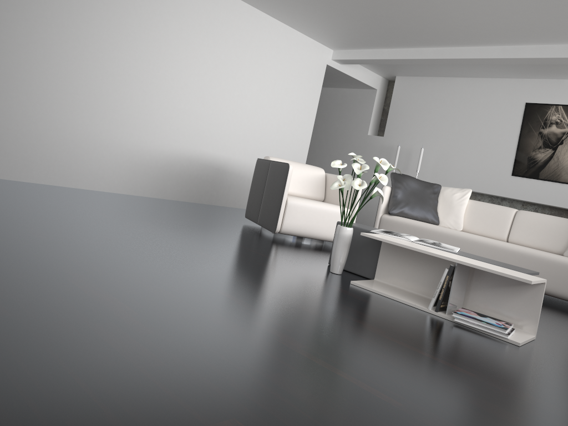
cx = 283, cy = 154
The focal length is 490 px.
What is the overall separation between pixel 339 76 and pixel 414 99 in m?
1.23

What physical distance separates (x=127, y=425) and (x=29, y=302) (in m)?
0.75

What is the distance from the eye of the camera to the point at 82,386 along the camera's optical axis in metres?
1.11

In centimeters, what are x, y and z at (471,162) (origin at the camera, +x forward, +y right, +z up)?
(691, 266, -12)

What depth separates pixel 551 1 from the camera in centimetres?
421

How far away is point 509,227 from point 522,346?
102 inches

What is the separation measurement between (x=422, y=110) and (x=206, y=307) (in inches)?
249

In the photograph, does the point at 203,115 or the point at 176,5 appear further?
the point at 203,115

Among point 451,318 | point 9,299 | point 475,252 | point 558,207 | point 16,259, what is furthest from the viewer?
point 558,207

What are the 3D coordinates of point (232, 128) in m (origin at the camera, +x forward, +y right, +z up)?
(6.06, -0.64, 0.32)

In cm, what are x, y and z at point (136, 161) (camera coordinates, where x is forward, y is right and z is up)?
(517, -157, -8)

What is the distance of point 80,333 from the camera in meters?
1.40

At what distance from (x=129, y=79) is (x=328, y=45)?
10.3 ft

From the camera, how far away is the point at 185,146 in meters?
5.60

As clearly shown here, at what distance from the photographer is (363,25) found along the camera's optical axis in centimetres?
586

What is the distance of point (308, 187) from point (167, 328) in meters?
3.34

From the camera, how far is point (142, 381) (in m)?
1.20

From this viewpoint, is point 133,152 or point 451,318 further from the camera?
point 133,152

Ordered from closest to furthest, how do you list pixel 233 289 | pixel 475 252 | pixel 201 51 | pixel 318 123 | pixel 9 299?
pixel 9 299
pixel 233 289
pixel 475 252
pixel 201 51
pixel 318 123

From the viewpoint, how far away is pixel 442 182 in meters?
7.16

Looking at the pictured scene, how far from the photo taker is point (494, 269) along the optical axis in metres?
2.47

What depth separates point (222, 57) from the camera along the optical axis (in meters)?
5.81
